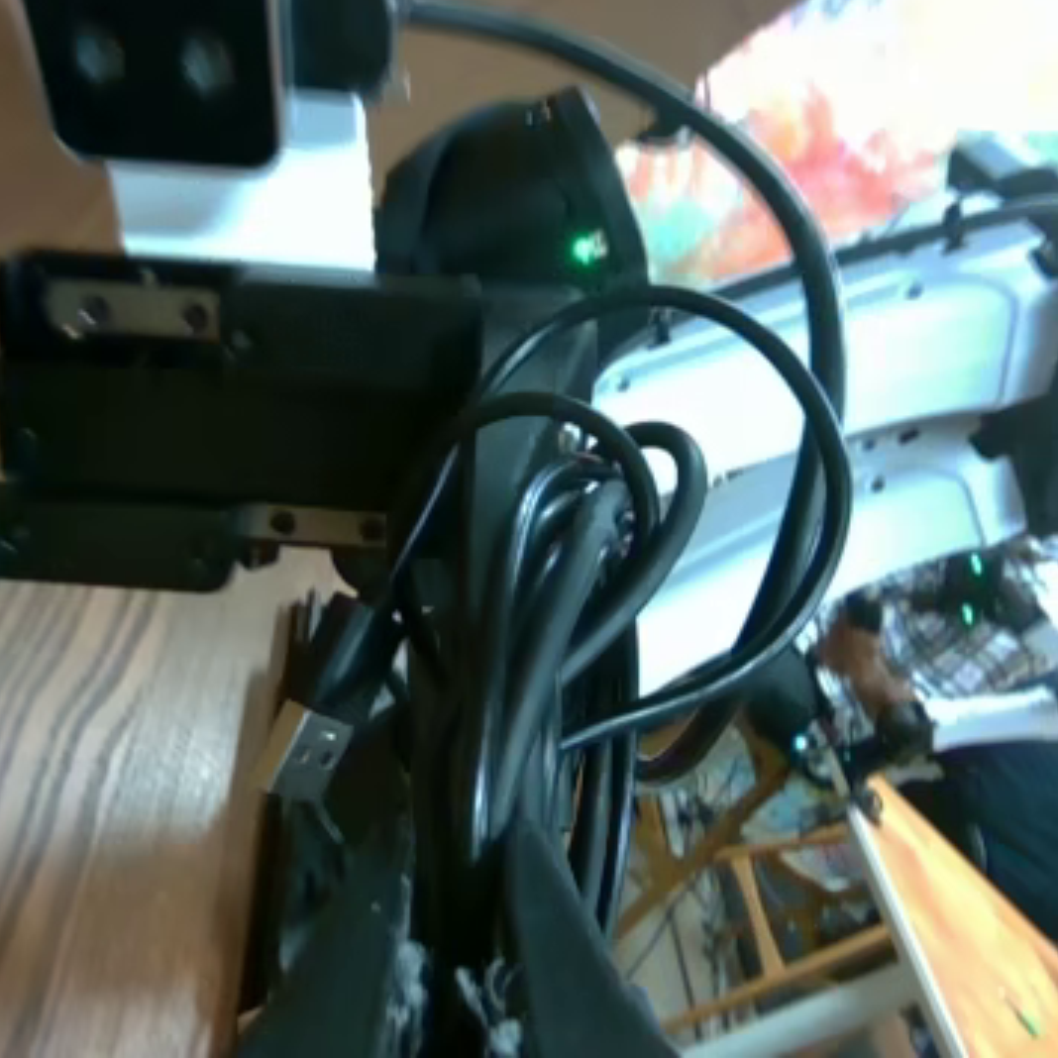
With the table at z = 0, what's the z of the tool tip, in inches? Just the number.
10.7

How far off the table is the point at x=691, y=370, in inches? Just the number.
11.5

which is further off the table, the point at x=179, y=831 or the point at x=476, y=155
point at x=476, y=155

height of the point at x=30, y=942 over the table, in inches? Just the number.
0.0

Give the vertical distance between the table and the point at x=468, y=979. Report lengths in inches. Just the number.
10.7

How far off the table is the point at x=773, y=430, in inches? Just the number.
11.8

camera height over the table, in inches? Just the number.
12.8

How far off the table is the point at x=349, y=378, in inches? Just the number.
10.0

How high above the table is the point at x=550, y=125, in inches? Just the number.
12.0

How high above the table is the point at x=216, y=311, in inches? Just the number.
9.5

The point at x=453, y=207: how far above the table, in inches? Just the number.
10.8

